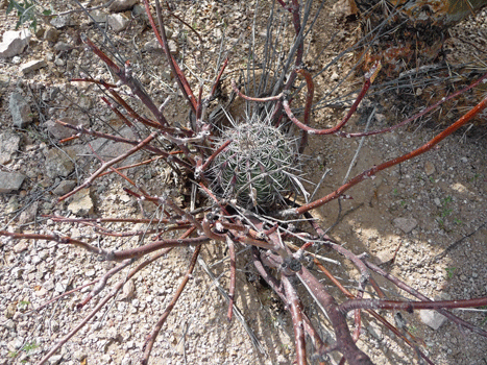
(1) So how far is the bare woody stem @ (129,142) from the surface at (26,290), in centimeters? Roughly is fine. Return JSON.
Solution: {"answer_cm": 32}
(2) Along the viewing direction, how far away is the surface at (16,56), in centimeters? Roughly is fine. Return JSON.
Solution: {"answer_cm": 90}
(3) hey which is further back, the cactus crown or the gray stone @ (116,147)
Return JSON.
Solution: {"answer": "gray stone"}
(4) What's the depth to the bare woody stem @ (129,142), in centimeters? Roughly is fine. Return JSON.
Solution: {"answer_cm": 67}
